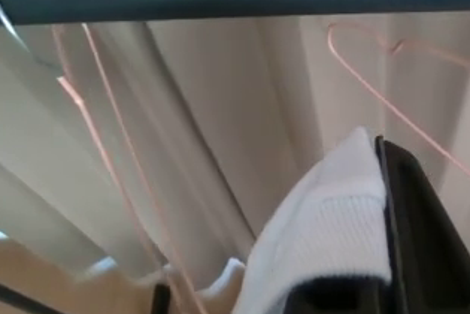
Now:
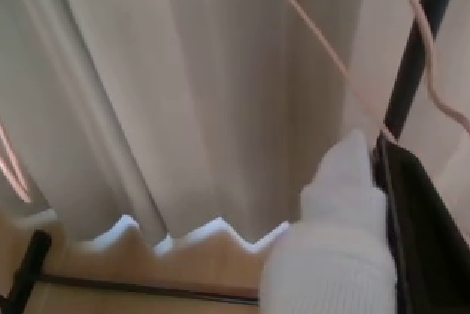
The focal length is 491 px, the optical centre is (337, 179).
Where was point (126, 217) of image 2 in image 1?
[232, 261]
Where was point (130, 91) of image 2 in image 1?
[243, 172]
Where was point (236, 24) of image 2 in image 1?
[341, 108]
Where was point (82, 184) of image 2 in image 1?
[196, 243]
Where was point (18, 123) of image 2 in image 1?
[143, 207]
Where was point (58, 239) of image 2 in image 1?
[176, 290]
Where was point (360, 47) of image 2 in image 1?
[462, 112]
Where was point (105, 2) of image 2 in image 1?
[222, 108]
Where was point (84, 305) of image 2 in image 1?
out of view
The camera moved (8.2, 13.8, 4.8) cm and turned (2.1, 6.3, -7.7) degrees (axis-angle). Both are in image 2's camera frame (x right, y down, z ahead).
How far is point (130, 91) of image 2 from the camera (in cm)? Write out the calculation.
Match in image 1: (243, 172)
Lens distortion: small
Without the rotation = (243, 172) rotated by (-2.1, -6.3, 7.7) degrees = (186, 173)
Parallax in y = 173 - 91 = 82 px
Pixels from centre = 173 - 179 = -6 px
Depth = (focal length * move down - pixels from centre * move ahead) / parallax = (491 * 13.8 - (-6) * 4.8) / 82 = (6775.8 - (-28.8)) / 82 = 6804.6 / 82 = 83.0 cm
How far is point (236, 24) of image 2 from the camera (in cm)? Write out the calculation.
Match in image 1: (341, 108)
Lens distortion: small
Without the rotation = (341, 108) rotated by (-2.1, -6.3, 7.7) degrees = (295, 124)
Parallax in y = 124 - 24 = 100 px
Pixels from centre = 124 - 179 = -55 px
Depth = (focal length * move down - pixels from centre * move ahead) / parallax = (491 * 13.8 - (-55) * 4.8) / 100 = (6775.8 - (-264)) / 100 = 7039.8 / 100 = 70.4 cm
